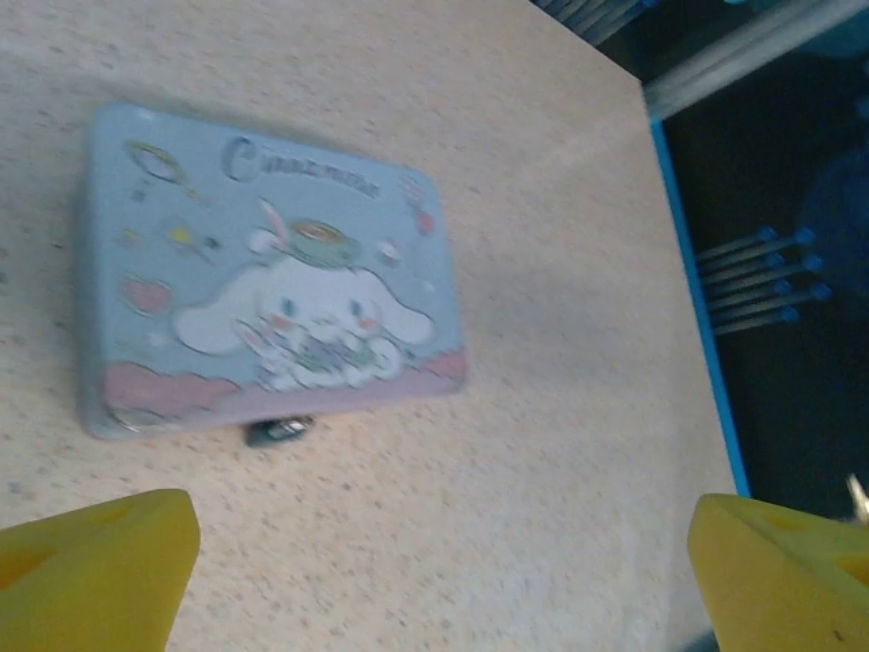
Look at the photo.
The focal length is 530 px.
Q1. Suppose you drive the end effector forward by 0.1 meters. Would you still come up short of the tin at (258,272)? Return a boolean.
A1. true

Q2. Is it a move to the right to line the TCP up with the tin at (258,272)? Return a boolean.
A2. false

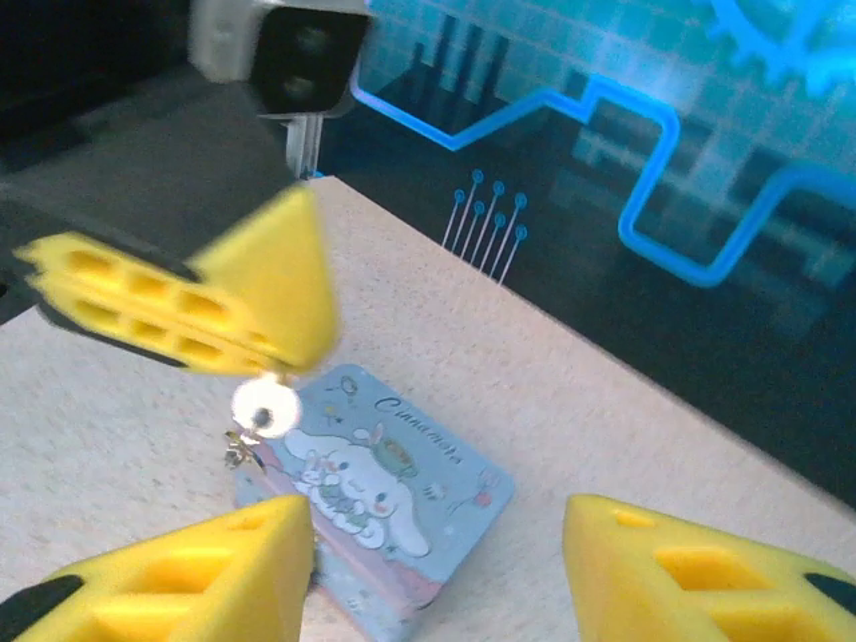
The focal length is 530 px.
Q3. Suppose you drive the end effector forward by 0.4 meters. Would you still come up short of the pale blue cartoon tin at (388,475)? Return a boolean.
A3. false

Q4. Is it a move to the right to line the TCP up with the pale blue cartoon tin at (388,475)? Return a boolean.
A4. false

